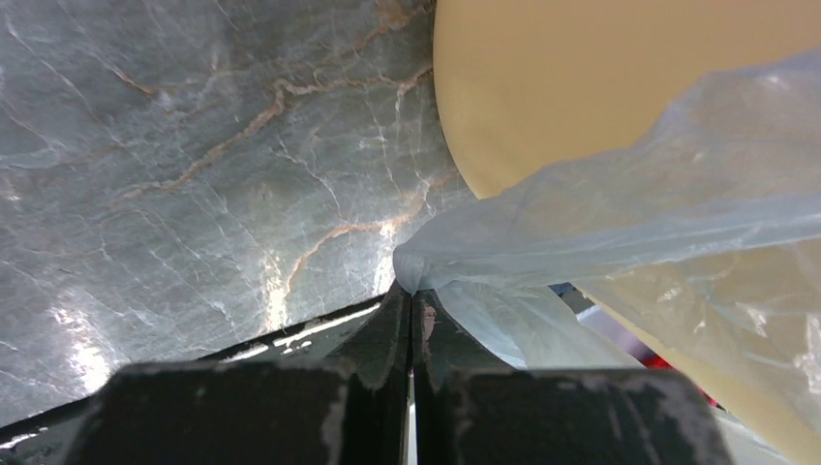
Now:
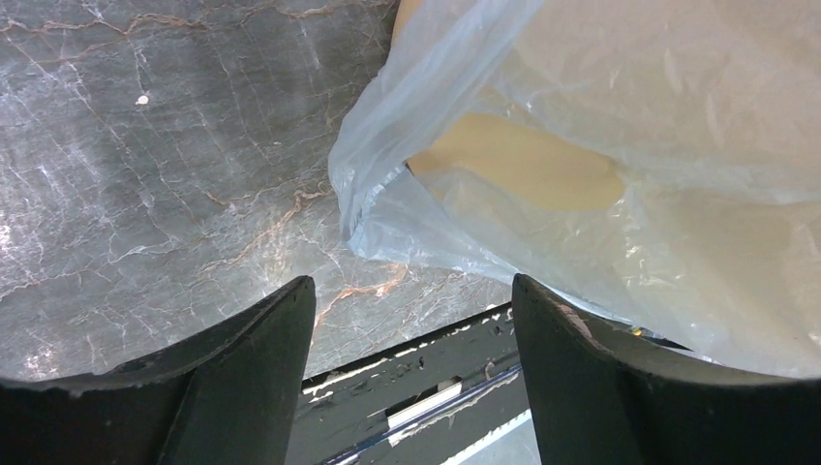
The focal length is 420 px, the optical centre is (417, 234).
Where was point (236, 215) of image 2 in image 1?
[173, 113]
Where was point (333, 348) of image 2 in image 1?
[316, 295]
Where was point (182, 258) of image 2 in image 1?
[79, 177]
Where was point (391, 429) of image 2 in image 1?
hidden
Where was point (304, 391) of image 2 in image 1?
[276, 342]
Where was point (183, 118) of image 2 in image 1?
out of view
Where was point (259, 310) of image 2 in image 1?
on the gripper
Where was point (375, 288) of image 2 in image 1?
[379, 224]
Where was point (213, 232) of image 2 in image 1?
[132, 137]
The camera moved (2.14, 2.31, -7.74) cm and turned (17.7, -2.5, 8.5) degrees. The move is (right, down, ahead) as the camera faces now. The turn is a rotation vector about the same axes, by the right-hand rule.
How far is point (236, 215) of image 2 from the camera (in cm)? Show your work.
Same point in image 1: (173, 113)
Lens distortion: small
Without the rotation = (173, 113) rotated by (-17.7, 2.5, -8.5) degrees = (198, 281)
Disparity in y = 281 - 215 = 66 px
Pixels from centre = 281 - 234 = 47 px
Depth = (focal length × move down - pixels from centre × move ahead) / disparity = (420 × 2.31 - 47 × (-7.74)) / 66 = (970.2 - (-363.78)) / 66 = 1333.98 / 66 = 20.2 cm
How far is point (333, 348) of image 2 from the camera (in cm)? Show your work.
Same point in image 1: (316, 295)
Lens distortion: small
Without the rotation = (316, 295) rotated by (-17.7, 2.5, -8.5) degrees = (347, 452)
Disparity in y = 452 - 348 = 104 px
Pixels from centre = 452 - 234 = 218 px
Depth = (focal length × move down - pixels from centre × move ahead) / disparity = (420 × 2.31 - 218 × (-7.74)) / 104 = (970.2 - (-1687.32)) / 104 = 2657.52 / 104 = 25.6 cm
